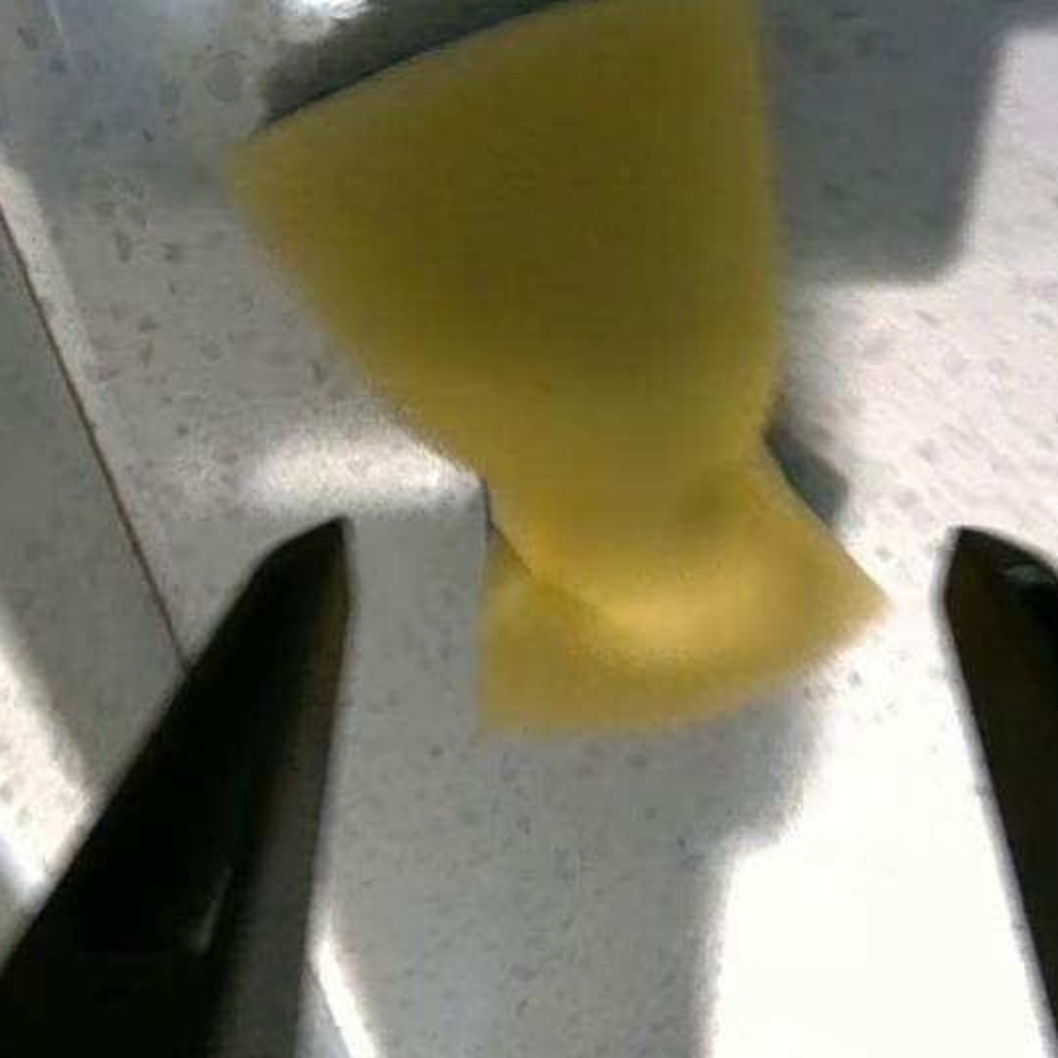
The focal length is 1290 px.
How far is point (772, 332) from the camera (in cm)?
17.1
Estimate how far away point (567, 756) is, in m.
0.236
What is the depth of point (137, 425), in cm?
19.3
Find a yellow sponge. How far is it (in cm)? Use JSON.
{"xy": [553, 285], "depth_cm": 16.1}
